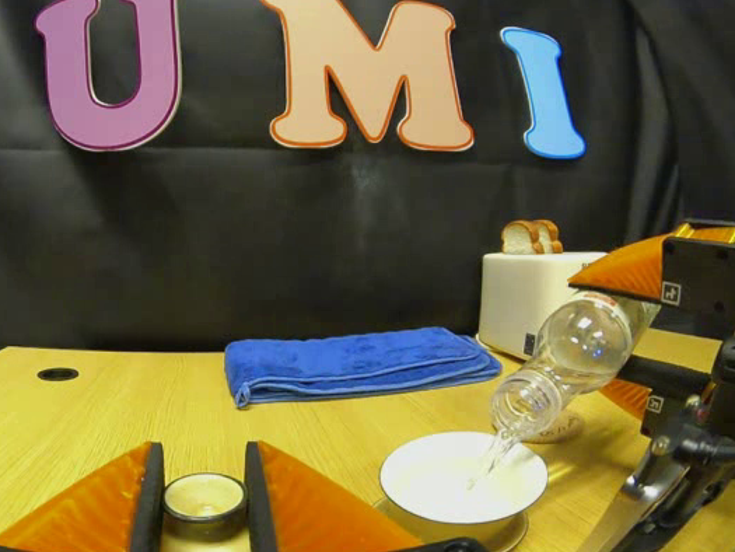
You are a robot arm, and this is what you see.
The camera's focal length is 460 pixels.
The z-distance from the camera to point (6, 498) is 19.0 centimeters.
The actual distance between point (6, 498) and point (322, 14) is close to 81.2 centimeters.
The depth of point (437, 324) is 77.4 centimeters.
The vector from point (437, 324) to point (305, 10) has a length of 63.0 centimeters.
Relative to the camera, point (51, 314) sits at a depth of 55.6 centimeters.
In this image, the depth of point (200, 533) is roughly 10.4 centimeters.
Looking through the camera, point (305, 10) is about 61.4 centimeters away.
